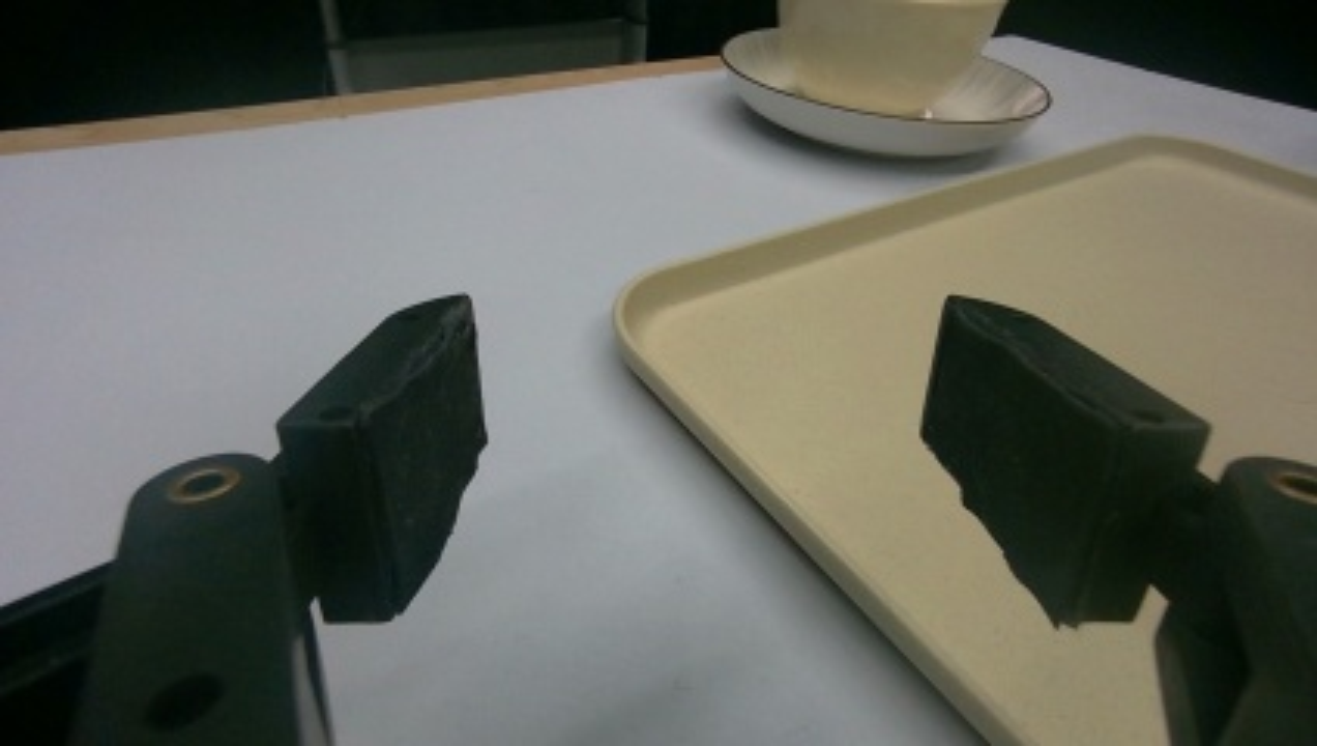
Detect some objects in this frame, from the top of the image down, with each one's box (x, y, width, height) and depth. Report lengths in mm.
cream cup: [780, 0, 226, 115], 333 mm
white saucer: [721, 28, 329, 127], 392 mm
beige tray: [615, 137, 702, 606], 210 mm

